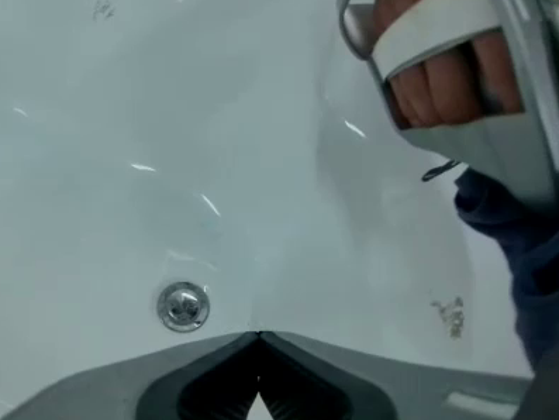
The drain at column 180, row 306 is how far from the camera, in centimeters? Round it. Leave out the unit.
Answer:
28
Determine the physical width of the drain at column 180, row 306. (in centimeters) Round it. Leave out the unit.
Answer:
7
